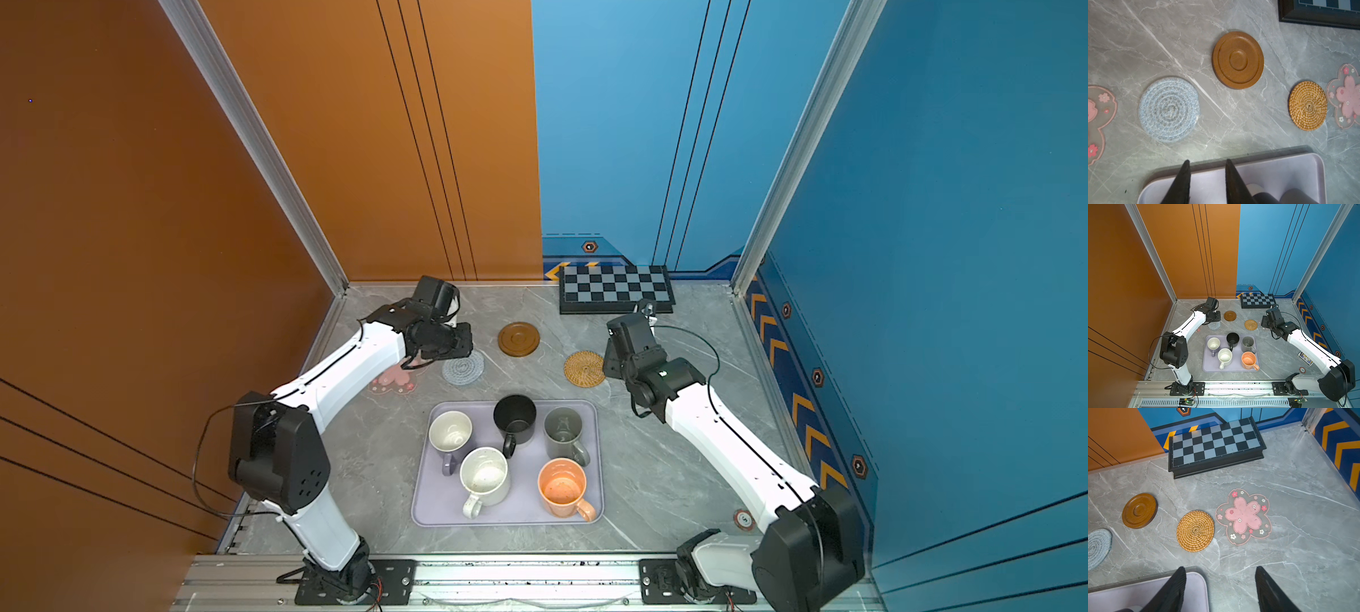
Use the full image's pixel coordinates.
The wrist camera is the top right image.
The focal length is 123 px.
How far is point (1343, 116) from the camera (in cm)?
30.6
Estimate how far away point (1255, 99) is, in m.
0.26
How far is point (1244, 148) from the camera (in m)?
0.25
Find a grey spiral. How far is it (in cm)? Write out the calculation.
Pixel: (1169, 110)
Edges: (1138, 111), (1199, 107)
Span in pixels = √((1199 - 1138)² + (111 - 107)²) = 61 px
Physical span ≈ 10.4 cm
Distance from the camera = focal length · physical span / span in pixels = 123 · 10.4 / 61 = 21.0 cm
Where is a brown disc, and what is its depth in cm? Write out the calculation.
Pixel: (1238, 60)
Edges: (1236, 89), (1239, 31)
Span in pixels = √((1239 - 1236)² + (89 - 31)²) = 58 px
Physical span ≈ 10.9 cm
Distance from the camera = focal length · physical span / span in pixels = 123 · 10.9 / 58 = 23.1 cm
